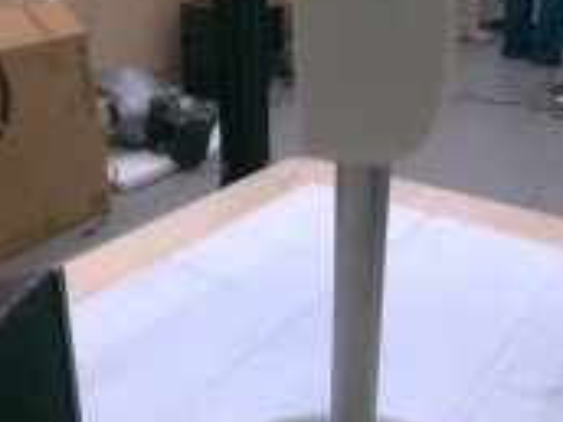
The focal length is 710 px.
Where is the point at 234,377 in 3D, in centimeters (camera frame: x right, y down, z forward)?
(-2.7, 9.6, 40.5)

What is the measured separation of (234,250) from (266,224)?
0.177ft

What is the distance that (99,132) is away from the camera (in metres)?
2.128

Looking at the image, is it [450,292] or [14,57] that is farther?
[14,57]

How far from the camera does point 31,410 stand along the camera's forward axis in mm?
84

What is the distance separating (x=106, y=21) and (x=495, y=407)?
3045mm

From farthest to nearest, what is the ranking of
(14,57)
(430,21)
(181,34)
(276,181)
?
(181,34) > (14,57) > (276,181) > (430,21)

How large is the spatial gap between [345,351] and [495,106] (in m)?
3.257

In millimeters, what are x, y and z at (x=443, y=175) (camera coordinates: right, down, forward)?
(583, -127, 2531)

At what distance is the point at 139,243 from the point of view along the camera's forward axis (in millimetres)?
594

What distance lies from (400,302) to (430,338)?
47 millimetres

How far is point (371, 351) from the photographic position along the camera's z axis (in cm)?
26.2

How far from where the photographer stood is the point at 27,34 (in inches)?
74.55

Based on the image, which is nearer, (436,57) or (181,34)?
(436,57)

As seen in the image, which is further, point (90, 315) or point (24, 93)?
point (24, 93)

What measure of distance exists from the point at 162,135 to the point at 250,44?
3.907ft

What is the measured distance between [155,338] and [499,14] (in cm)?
440.1

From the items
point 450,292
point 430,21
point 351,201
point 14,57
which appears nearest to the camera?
point 430,21

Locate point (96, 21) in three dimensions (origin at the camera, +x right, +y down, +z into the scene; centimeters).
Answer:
(-77.1, -79.4, 311.0)

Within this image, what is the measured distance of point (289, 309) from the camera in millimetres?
475

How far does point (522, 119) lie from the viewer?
10.287ft

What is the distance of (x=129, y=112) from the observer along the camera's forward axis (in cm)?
254.9

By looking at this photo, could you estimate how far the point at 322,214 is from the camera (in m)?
0.621
